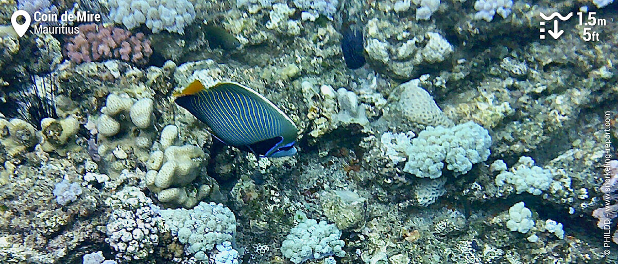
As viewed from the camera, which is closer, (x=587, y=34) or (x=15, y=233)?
(x=15, y=233)

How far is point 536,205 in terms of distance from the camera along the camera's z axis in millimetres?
2727

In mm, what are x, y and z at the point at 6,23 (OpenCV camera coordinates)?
(-2068, -744, 2402)

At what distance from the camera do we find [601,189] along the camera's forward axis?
2.52m

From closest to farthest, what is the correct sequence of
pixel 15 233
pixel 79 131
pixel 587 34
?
1. pixel 15 233
2. pixel 79 131
3. pixel 587 34

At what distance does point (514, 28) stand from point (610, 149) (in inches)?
45.5

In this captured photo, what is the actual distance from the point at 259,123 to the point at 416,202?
1485 millimetres

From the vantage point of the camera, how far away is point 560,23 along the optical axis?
2.78 meters

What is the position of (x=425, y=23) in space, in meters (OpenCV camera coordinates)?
(0.95, -0.88, 2.87)

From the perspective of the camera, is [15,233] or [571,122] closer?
[15,233]

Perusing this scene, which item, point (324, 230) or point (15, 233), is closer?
point (15, 233)

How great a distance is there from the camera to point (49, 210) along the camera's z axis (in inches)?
77.7

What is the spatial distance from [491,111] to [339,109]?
119 centimetres

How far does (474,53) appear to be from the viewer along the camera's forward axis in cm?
295

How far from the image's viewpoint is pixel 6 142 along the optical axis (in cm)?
204

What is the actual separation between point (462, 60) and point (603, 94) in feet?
3.61

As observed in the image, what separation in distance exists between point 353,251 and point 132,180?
1625 millimetres

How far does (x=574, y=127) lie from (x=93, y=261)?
3.54 meters

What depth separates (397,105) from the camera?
270cm

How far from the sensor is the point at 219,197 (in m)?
2.47

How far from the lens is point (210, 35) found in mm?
2887

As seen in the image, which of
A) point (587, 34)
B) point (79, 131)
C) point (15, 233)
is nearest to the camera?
point (15, 233)

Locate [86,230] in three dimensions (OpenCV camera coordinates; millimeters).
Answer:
(-1302, 575, 2051)
